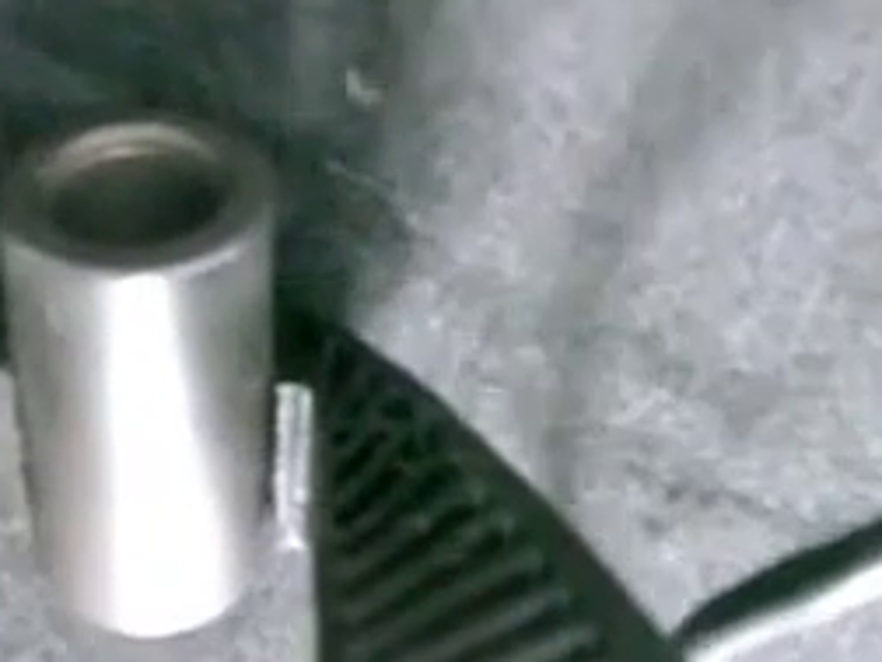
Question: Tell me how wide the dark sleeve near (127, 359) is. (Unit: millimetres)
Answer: Approx. 20 mm

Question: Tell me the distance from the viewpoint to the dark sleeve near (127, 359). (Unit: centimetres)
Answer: Approx. 11.1 cm

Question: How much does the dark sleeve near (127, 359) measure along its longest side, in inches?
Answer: Approx. 1.6 in

